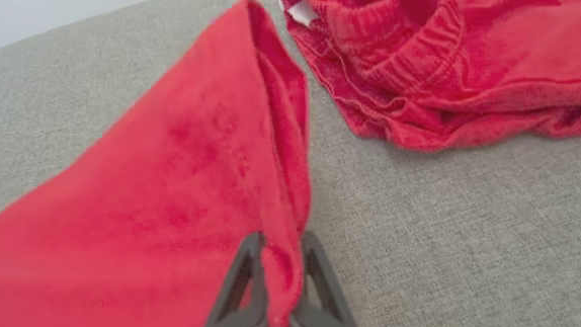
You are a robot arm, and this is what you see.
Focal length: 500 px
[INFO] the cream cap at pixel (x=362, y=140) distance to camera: not in the image
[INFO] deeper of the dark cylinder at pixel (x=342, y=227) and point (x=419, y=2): no dark cylinder visible
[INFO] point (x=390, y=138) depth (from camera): 7.5 inches
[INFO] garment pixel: (x=84, y=285)
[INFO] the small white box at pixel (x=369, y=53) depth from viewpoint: not visible
